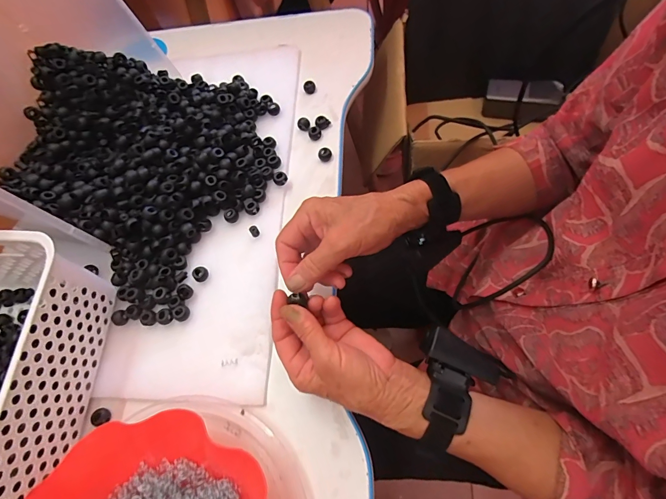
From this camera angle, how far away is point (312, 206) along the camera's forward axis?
326 millimetres

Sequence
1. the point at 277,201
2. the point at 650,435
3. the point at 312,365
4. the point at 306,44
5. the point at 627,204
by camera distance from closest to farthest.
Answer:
the point at 650,435
the point at 627,204
the point at 312,365
the point at 277,201
the point at 306,44

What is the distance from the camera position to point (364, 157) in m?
0.622

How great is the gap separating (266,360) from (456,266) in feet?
0.890

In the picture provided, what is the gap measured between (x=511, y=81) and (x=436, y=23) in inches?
6.99

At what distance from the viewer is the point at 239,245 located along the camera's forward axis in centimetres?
43.6

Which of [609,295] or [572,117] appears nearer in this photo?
[609,295]

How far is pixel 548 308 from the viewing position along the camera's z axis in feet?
1.095

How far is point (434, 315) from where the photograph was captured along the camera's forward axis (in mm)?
526

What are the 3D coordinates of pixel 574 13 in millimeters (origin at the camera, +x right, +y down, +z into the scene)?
(399, -391, 599)

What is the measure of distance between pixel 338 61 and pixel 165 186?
1.099ft

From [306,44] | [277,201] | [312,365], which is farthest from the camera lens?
[306,44]

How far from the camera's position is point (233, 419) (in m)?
0.357

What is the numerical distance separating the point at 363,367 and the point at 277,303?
0.098 metres

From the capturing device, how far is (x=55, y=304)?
0.338 metres

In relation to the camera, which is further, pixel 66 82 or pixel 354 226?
pixel 66 82

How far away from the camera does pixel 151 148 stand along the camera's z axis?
0.467 metres

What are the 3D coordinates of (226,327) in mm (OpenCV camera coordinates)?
(-117, 86, 398)

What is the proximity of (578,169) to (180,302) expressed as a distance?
43.2 centimetres

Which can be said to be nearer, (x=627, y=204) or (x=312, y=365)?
(x=627, y=204)

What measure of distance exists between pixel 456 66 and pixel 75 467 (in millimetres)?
797

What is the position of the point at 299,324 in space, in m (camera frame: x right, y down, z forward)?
(-0.030, 0.067, 0.321)

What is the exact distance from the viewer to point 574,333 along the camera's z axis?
11.91 inches
